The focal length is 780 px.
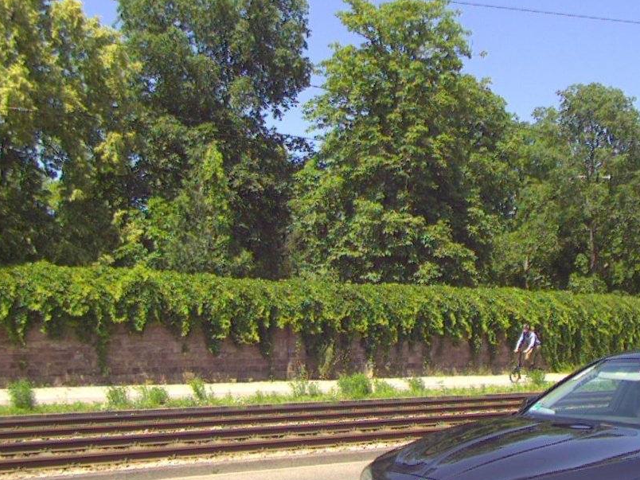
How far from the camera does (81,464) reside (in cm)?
894

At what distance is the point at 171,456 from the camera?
9.31 m

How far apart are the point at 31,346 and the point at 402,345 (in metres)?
11.8

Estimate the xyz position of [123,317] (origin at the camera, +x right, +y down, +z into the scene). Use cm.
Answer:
(-525, 199, 2071)

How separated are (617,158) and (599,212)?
11.3 feet

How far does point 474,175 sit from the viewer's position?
3569 centimetres

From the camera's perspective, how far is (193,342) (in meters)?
21.8

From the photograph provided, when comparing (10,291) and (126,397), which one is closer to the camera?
(126,397)

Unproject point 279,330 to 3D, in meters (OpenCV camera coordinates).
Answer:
(-1.24, 2.63, 23.29)

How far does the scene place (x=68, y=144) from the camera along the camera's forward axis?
27.9 m

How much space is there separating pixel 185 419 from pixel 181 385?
20.3 feet

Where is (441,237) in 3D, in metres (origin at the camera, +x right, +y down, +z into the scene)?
(4.32, -0.04, 28.18)

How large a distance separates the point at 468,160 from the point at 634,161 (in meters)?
17.3

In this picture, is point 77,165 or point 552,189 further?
point 552,189

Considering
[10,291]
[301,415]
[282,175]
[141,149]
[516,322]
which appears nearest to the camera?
[301,415]

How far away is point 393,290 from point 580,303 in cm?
899

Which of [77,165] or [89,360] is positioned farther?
[77,165]

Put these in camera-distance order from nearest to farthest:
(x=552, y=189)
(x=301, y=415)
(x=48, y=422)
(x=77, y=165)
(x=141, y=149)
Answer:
(x=48, y=422), (x=301, y=415), (x=77, y=165), (x=141, y=149), (x=552, y=189)

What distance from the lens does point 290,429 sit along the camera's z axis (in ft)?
41.2

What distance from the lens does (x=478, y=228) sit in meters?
31.9

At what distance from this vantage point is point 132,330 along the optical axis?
68.6 ft

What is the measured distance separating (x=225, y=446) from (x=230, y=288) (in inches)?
478

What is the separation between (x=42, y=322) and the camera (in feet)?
64.2
